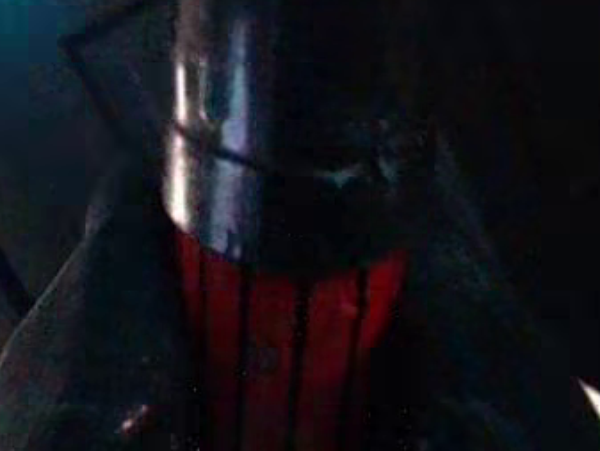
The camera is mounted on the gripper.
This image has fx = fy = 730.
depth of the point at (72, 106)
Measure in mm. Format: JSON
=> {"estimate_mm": 540}
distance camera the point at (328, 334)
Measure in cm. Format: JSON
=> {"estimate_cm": 6.3}
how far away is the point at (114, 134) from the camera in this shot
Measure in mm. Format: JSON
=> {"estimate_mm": 558}
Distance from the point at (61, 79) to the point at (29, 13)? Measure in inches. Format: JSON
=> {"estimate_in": 2.2}
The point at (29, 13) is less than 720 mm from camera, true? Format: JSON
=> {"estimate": true}
